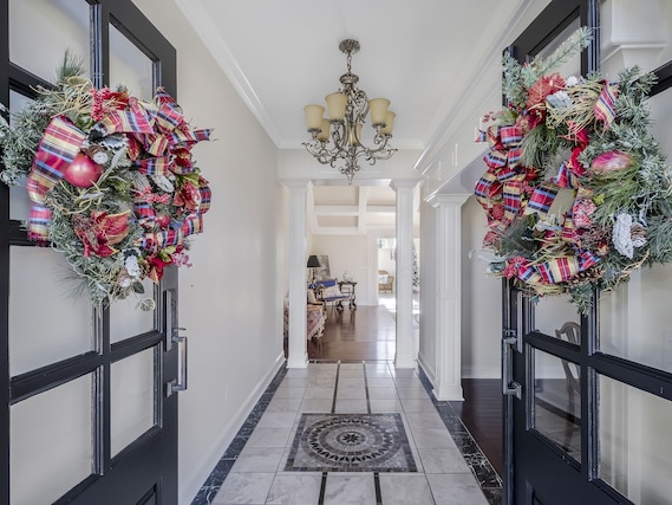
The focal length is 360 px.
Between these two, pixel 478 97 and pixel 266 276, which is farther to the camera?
pixel 266 276

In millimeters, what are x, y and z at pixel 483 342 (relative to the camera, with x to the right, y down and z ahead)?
(1777, 1077, 4320)

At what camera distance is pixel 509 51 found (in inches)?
57.5

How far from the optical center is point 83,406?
1.04 m

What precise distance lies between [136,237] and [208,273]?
1359mm

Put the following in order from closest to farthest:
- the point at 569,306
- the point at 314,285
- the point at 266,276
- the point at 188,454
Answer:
1. the point at 569,306
2. the point at 188,454
3. the point at 266,276
4. the point at 314,285

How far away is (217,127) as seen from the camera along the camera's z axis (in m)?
2.50

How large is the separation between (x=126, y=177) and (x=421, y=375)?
4148 mm

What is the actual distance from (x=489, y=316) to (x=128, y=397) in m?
4.00

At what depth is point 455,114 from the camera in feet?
9.46

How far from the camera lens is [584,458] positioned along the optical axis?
1.01 m

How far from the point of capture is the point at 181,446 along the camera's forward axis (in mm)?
2011

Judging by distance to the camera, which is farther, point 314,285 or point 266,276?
point 314,285

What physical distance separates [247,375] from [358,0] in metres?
2.93

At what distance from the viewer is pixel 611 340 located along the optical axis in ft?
3.19

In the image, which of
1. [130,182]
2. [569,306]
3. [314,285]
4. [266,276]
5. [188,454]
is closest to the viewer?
[130,182]

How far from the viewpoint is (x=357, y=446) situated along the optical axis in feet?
9.08

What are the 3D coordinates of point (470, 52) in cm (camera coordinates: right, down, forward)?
(91, -135, 244)

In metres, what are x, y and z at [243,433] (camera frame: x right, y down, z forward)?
(-0.74, 1.45, 2.96)

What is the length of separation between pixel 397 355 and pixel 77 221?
4.35 meters

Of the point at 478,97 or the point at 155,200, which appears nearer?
the point at 155,200

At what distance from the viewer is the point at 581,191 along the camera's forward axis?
0.86 metres

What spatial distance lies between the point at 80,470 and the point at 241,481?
1.55 metres
